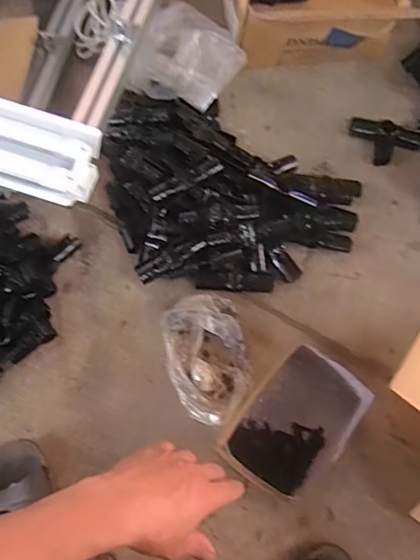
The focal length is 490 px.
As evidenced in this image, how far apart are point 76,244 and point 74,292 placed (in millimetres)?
83

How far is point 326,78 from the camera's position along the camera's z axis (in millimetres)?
1035

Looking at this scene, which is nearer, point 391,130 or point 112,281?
point 112,281

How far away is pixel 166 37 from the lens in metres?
0.92

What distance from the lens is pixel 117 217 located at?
2.844 feet

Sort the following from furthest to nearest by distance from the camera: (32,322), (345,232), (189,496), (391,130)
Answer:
(391,130), (345,232), (32,322), (189,496)

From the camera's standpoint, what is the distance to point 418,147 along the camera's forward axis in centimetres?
96.8

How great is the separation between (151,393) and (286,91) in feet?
2.18

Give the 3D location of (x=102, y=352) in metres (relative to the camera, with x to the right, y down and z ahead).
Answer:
(-0.173, 0.117, 0.782)

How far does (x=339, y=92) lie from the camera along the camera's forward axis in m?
1.02

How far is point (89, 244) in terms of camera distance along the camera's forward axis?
0.84 metres

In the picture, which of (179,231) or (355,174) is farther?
(355,174)

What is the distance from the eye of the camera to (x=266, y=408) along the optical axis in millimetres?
768

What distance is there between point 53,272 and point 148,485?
49.1 cm

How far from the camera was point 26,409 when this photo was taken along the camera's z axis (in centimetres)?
75.0

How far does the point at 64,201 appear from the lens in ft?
2.16

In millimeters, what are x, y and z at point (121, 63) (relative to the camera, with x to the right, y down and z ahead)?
(-145, -353, 820)

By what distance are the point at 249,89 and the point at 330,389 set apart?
0.62 m

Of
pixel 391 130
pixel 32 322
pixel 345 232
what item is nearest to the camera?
pixel 32 322

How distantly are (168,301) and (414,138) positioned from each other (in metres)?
0.57

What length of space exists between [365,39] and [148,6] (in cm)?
44.3

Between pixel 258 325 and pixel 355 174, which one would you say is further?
pixel 355 174

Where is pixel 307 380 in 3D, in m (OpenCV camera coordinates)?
(0.151, 0.157, 0.766)
